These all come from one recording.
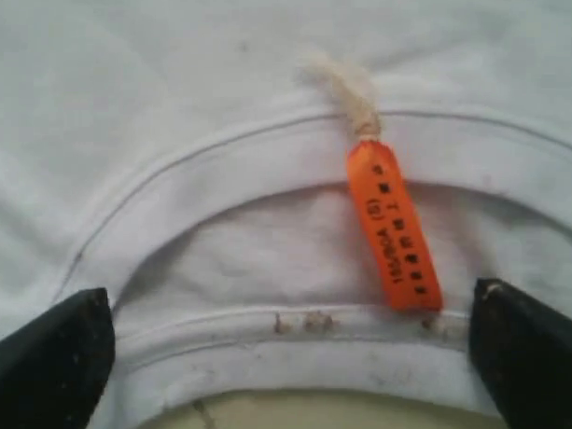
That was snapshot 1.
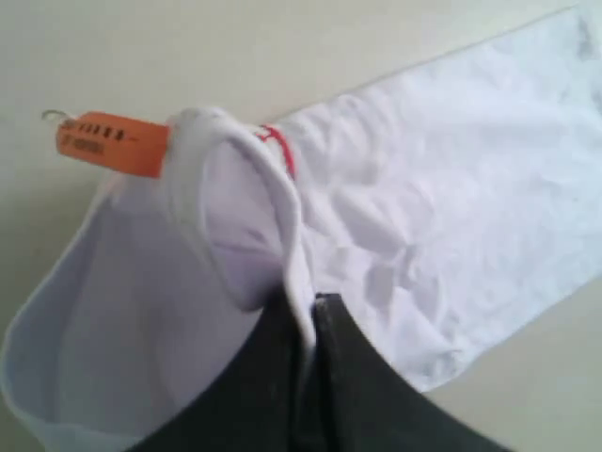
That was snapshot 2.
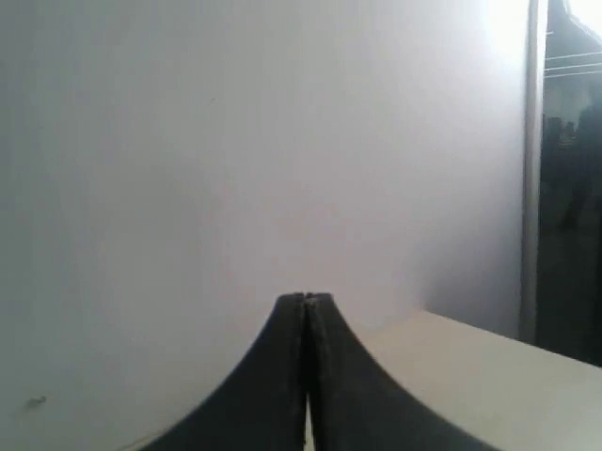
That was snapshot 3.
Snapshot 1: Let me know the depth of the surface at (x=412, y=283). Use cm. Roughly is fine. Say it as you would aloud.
Eleven centimetres

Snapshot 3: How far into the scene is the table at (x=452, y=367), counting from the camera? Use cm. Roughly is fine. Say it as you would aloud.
Eighty-nine centimetres

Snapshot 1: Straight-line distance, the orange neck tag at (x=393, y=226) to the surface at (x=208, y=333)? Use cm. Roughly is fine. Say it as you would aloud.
Six centimetres

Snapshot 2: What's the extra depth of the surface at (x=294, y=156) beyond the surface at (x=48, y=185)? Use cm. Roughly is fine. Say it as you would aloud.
Six centimetres

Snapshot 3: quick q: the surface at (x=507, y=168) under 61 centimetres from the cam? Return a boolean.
False

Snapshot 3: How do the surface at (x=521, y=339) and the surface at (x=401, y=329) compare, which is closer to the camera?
The surface at (x=401, y=329)

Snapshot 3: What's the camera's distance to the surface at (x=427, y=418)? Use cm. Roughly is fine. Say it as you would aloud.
Seven centimetres

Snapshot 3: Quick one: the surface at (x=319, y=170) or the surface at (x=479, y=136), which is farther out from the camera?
The surface at (x=479, y=136)

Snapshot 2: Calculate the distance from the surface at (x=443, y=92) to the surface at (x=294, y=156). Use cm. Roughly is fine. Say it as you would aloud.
Fifteen centimetres

